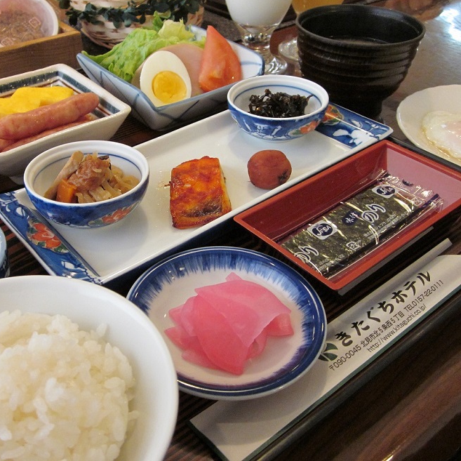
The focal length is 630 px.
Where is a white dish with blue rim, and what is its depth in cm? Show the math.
Position in the image: (154, 205)
Endpoints: (31, 250), (382, 124)
Size in the image = √((382 - 31)² + (250 - 124)²) = 373 px
Actual size ≈ 24.5 cm
Distance = focal length × actual size / size in the image = 630 × 24.5 / 373 = 41.4 cm
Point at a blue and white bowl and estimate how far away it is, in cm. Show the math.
Position in the image: (276, 350)
Endpoints: (146, 271), (314, 360)
Size in the image = √((314 - 146)² + (360 - 271)²) = 190 px
Actual size ≈ 10.0 cm
Distance = focal length × actual size / size in the image = 630 × 10.0 / 190 = 33.2 cm
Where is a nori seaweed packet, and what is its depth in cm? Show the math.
Position in the image: (361, 224)
Endpoints: (296, 256), (431, 190)
Size in the image = √((431 - 296)² + (256 - 190)²) = 150 px
Actual size ≈ 9.5 cm
Distance = focal length × actual size / size in the image = 630 × 9.5 / 150 = 39.9 cm
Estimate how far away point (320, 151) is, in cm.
46.4
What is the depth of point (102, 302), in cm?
27.3
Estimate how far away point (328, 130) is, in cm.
47.7
